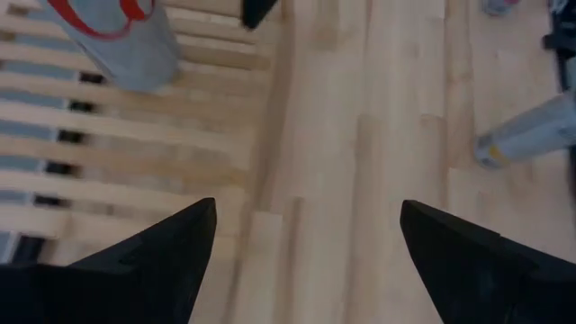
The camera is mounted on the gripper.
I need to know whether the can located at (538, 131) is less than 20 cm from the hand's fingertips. no
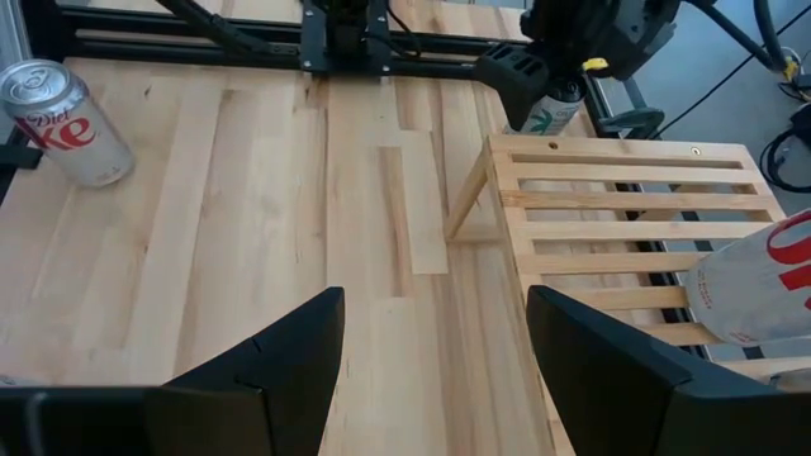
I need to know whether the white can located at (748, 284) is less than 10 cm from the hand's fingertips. no
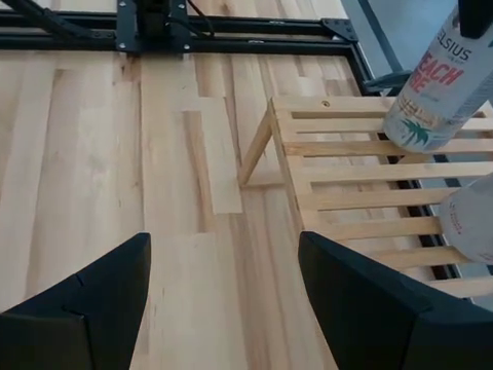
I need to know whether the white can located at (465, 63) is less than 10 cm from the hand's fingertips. no
